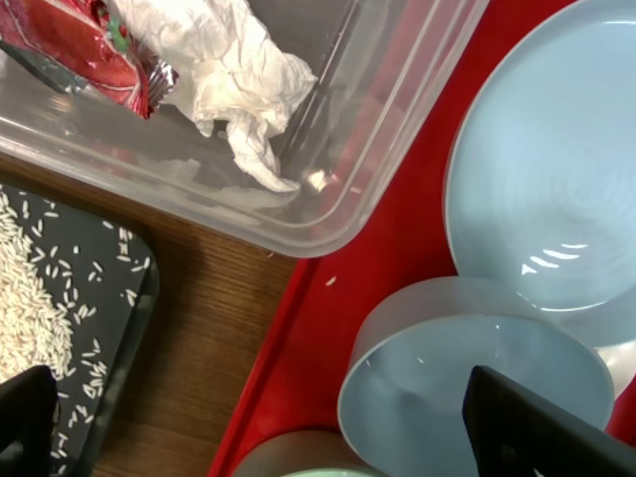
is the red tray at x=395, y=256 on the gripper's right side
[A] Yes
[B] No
[A] Yes
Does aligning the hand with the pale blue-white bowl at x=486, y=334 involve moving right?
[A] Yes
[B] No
[A] Yes
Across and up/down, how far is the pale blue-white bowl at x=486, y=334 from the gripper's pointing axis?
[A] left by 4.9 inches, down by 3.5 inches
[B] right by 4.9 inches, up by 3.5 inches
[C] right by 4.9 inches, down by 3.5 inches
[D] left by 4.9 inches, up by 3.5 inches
[C] right by 4.9 inches, down by 3.5 inches
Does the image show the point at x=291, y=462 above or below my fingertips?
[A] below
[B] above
[A] below
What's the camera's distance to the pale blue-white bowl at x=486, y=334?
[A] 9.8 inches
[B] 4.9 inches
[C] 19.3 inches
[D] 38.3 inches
[A] 9.8 inches
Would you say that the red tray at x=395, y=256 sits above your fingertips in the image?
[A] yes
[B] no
[A] yes
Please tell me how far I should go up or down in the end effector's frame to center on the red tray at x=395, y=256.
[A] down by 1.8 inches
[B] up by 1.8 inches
[A] down by 1.8 inches
